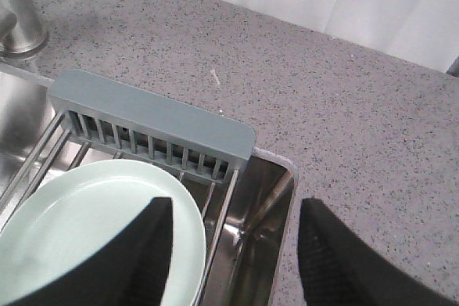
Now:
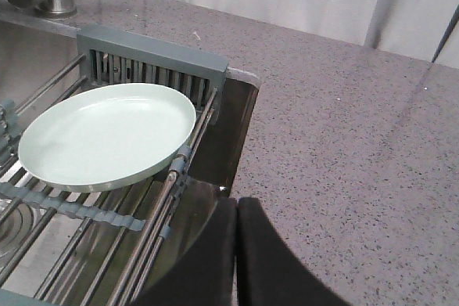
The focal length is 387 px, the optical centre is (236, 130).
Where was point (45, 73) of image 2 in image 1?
[20, 115]
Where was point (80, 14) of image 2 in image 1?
[54, 44]
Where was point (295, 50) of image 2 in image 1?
[351, 95]
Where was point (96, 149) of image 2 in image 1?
hidden
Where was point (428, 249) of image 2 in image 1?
out of view
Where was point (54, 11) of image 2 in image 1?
[17, 49]
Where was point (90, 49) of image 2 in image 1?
[69, 110]
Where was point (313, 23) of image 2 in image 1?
[381, 37]
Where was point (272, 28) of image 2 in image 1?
[322, 44]
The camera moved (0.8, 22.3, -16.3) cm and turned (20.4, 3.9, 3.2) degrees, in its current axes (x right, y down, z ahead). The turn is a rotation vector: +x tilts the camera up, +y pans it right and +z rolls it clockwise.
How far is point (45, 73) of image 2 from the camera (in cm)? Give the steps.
In image 1: (20, 115)
Lens distortion: small
Without the rotation = (20, 115) rotated by (-20.4, -3.9, -3.2) degrees = (-27, 274)
Disparity in y = 274 − 73 = 201 px
Pixels from centre = 274 − 130 = 144 px
Depth = (focal length × move down − pixels from centre × move ahead) ÷ disparity = (387 × 22.3 − 144 × (-16.3)) ÷ 201 = (8630.1 − (-2347.2)) ÷ 201 = 10977.3 ÷ 201 = 54.6 cm
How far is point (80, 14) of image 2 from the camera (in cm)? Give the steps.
In image 1: (54, 44)
Lens distortion: small
Without the rotation = (54, 44) rotated by (-20.4, -3.9, -3.2) degrees = (22, 194)
Disparity in y = 194 − 14 = 180 px
Pixels from centre = 194 − 130 = 64 px
Depth = (focal length × move down − pixels from centre × move ahead) ÷ disparity = (387 × 22.3 − 64 × (-16.3)) ÷ 180 = (8630.1 − (-1043.2)) ÷ 180 = 9673.3 ÷ 180 = 53.7 cm
